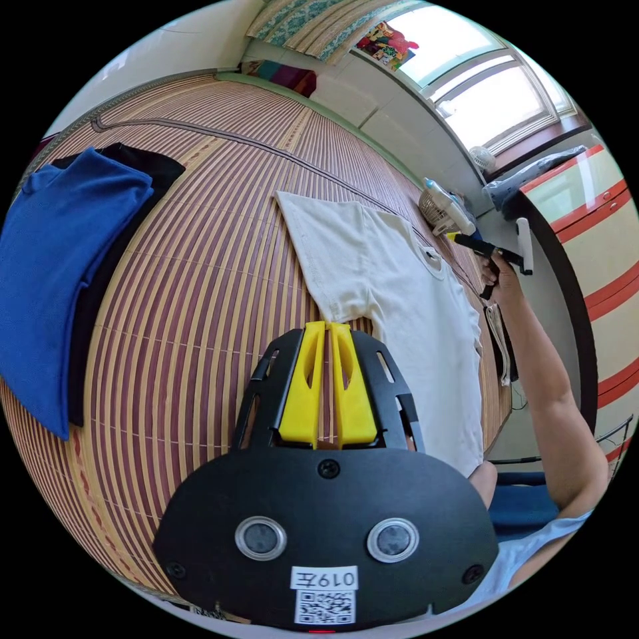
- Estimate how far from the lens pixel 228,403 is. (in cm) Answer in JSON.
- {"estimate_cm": 13.6}
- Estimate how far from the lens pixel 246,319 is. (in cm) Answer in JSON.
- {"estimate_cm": 16.7}
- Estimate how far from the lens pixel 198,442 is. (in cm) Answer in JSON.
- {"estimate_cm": 11.2}
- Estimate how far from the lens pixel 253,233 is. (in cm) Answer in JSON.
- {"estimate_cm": 19.8}
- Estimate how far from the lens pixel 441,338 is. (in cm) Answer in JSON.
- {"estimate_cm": 36.4}
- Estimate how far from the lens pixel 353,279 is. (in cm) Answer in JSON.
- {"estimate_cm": 24.6}
